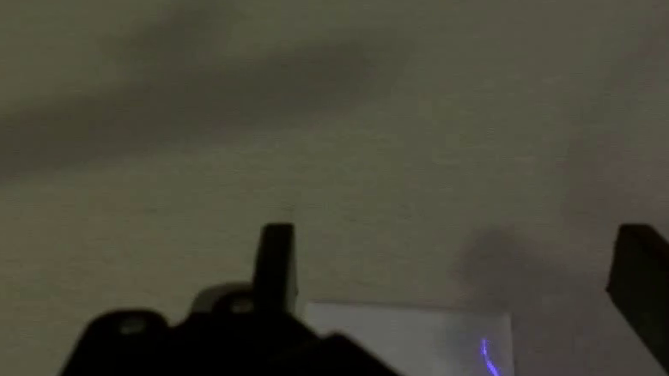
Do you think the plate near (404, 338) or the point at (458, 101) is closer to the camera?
The plate near (404, 338).
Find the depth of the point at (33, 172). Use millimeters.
307 millimeters.
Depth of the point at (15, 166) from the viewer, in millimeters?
309 millimeters.
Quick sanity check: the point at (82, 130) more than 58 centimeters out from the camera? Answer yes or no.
No.
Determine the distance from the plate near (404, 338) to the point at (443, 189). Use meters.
0.071 meters.
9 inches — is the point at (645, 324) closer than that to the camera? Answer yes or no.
Yes.
